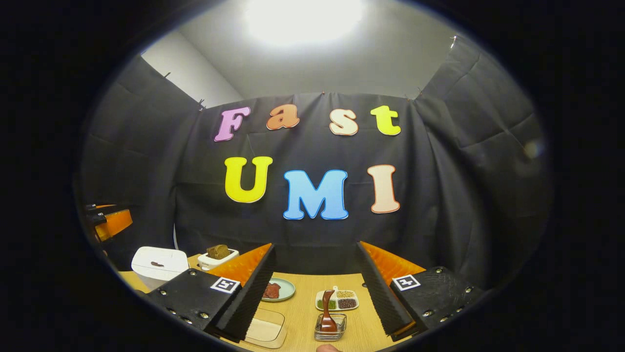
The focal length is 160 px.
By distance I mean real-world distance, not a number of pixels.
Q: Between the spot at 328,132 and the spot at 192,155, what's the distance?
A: I'd say 113.4 centimeters.
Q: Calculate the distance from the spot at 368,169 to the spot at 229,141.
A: Approximately 101.2 centimeters.
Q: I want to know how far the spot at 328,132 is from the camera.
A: It's roughly 98.4 centimeters from the lens.
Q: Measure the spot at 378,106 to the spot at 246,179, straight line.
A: It comes to 114.4 centimeters.
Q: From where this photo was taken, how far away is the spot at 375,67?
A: The camera is 167.7 centimeters from the spot at 375,67.
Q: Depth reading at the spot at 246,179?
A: Roughly 93.9 centimeters.
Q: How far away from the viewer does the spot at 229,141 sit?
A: The depth is 103.7 centimeters.
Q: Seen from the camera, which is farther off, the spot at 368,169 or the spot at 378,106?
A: Looks like the spot at 378,106.
